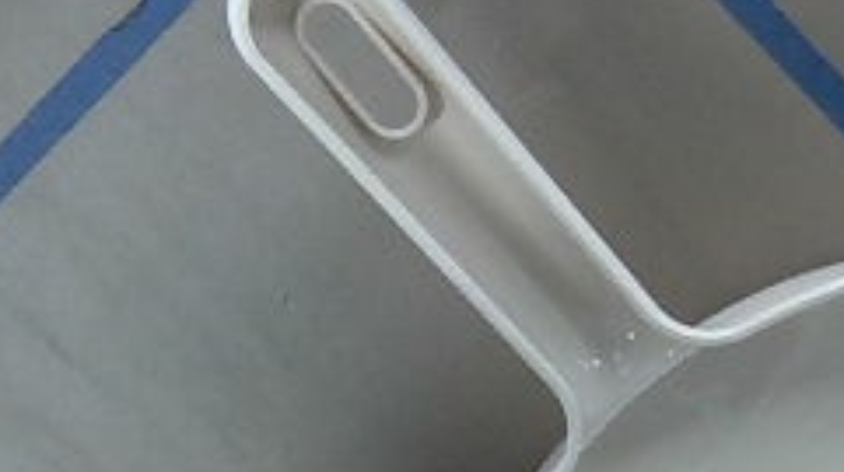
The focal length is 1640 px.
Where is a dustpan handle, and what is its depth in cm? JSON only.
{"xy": [330, 36], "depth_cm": 40.7}
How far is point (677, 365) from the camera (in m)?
0.42
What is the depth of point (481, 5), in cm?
41.1
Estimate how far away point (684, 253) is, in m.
0.42
